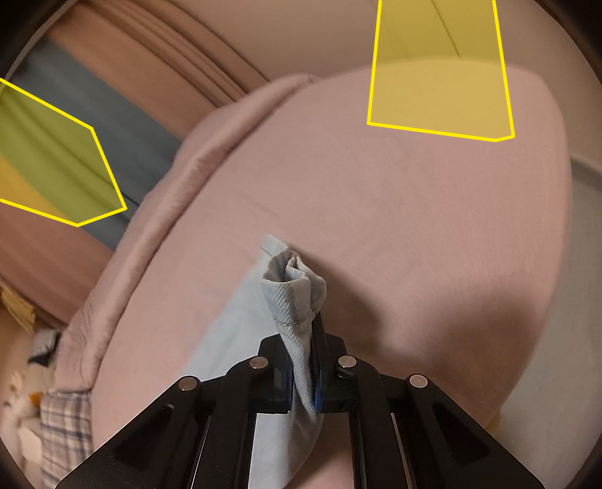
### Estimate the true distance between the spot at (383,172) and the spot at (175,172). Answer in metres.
Estimated: 0.960m.

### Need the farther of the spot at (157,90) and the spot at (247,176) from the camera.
Probably the spot at (157,90).

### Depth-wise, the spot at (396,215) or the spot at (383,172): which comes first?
The spot at (396,215), I think.

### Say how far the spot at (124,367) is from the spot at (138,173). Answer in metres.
About 1.143m.

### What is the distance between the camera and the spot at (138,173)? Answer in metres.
Close to 1.065m.

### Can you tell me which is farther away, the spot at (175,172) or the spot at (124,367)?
It would be the spot at (175,172).

